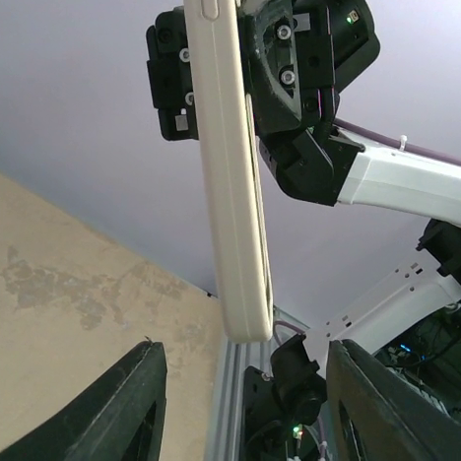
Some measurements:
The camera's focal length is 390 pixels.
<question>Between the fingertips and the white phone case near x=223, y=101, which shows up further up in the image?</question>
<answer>the white phone case near x=223, y=101</answer>
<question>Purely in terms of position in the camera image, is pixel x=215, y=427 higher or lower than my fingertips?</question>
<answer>lower</answer>
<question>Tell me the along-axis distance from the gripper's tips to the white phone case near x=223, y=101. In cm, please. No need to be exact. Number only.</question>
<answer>2</answer>
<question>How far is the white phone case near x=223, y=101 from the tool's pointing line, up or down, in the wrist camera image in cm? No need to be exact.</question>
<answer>up by 6</answer>
